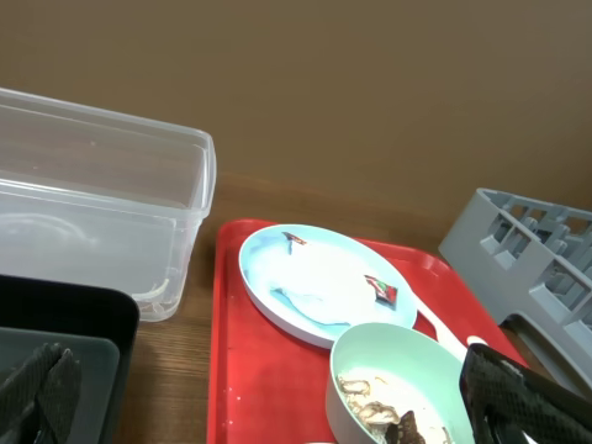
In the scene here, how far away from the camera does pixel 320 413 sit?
29.0 centimetres

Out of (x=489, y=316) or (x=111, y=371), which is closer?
(x=111, y=371)

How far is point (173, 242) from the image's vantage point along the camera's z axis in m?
0.296

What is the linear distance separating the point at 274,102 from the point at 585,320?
440 mm

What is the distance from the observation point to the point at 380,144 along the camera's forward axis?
0.631 metres

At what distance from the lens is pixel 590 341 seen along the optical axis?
14.88 inches

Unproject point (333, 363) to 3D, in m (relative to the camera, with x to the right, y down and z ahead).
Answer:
(0.026, 0.101, 0.287)

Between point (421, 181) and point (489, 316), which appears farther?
point (421, 181)

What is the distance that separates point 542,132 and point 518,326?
1.197 feet

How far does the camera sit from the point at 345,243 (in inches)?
18.85

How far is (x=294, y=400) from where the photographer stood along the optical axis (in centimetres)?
29.2

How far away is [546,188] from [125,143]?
0.694 m

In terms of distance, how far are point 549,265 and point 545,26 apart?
0.363 meters

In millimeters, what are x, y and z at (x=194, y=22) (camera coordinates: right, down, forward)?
(-130, -254, 502)

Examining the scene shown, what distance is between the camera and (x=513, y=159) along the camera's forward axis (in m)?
0.682

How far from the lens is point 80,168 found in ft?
1.357

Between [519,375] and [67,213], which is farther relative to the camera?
[67,213]

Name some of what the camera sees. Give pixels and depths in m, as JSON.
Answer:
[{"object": "green bowl", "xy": [369, 359], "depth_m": 0.325}, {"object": "plate", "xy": [307, 290], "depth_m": 0.405}]
